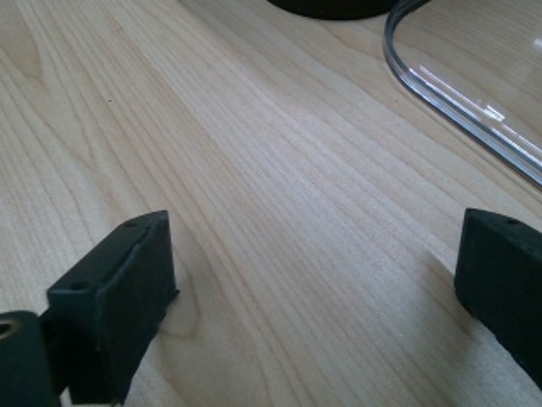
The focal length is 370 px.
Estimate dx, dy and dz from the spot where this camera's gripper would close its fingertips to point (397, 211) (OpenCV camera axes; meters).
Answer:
(0.027, -0.004, 0.001)

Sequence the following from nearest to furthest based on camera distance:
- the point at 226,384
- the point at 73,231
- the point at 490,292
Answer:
the point at 490,292
the point at 226,384
the point at 73,231

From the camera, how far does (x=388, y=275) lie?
4.05 inches

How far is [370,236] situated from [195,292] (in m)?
0.053

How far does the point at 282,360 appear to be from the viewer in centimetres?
9.3

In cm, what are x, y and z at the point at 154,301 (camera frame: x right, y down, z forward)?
(-2.5, 2.1, 8.0)

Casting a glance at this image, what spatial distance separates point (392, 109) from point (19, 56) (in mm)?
150

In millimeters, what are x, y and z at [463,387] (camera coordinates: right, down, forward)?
(47, 45, 89)

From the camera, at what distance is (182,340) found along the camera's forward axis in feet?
0.317

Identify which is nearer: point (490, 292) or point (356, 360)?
point (490, 292)

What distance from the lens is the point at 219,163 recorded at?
0.123 m

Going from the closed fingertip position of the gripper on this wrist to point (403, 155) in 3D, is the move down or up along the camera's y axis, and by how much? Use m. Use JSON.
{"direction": "up", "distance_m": 0.023}

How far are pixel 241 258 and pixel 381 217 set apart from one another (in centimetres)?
4.4

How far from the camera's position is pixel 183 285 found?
0.339 ft

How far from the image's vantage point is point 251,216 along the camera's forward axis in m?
0.113

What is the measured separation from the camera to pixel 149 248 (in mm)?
77

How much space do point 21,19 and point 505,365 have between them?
8.68 inches

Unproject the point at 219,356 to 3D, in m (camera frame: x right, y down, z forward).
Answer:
(-0.013, 0.039, 0.094)

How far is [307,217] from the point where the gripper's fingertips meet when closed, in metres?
0.002

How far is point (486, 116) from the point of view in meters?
0.129

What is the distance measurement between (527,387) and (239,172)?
0.098 m

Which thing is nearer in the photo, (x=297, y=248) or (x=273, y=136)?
(x=297, y=248)

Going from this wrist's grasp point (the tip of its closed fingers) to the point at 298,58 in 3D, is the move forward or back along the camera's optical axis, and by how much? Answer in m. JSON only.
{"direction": "forward", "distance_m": 0.035}

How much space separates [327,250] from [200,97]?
0.075 m

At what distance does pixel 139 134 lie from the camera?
13.0cm

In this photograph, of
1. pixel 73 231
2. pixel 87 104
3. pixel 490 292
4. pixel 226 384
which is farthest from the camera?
pixel 87 104
